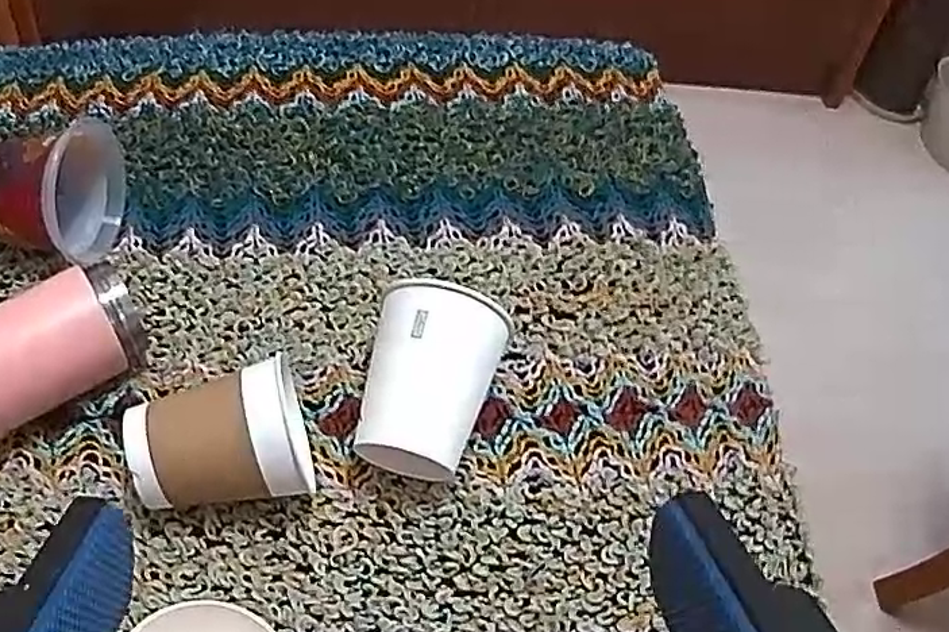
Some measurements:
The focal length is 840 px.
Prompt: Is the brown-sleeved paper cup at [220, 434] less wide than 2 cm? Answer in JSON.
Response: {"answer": false}

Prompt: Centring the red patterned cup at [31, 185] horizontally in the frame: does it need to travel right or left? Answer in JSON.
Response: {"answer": "right"}

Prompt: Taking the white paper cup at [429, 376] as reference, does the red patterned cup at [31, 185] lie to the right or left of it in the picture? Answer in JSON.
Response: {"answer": "left"}

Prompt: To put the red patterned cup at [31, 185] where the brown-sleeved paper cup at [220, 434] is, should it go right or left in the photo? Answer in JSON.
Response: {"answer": "right"}

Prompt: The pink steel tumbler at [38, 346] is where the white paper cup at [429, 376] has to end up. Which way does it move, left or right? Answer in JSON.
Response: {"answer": "left"}

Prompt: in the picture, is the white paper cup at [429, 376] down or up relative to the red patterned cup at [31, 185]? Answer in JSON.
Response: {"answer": "down"}

